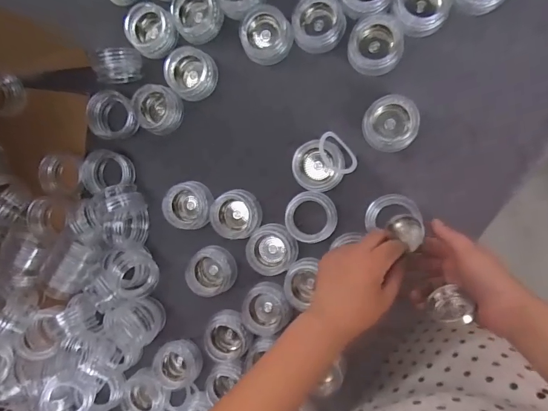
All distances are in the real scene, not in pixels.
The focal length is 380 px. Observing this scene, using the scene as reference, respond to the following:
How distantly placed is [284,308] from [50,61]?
509mm

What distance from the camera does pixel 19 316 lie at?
1.685 ft

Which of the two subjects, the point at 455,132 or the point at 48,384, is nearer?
the point at 455,132

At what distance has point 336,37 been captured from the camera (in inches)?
18.41

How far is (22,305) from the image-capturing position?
52.4 centimetres

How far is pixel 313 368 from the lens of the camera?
1.116ft

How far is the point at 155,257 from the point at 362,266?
0.317m

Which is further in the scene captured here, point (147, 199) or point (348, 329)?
point (147, 199)

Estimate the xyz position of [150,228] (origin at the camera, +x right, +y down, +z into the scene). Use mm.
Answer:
(-177, 33, 543)

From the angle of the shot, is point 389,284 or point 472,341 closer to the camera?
point 389,284

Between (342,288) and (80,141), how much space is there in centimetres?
45.1

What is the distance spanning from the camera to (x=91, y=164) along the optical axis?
52.4 centimetres

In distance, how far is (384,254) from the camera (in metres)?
0.361

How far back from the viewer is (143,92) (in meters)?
0.505

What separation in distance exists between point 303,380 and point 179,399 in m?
0.292

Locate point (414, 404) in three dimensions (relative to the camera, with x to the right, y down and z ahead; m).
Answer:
(0.135, 0.191, 0.366)

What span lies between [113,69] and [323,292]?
385 millimetres

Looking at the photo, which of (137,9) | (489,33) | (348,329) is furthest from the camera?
(137,9)

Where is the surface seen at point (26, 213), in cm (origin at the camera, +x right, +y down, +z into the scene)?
(-35.1, 1.1, 53.8)

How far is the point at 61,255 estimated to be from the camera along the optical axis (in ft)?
1.653

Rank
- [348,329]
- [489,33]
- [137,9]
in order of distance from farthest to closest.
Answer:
[137,9] → [489,33] → [348,329]

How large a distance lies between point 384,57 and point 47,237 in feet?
1.730

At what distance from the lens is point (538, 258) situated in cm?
110.3
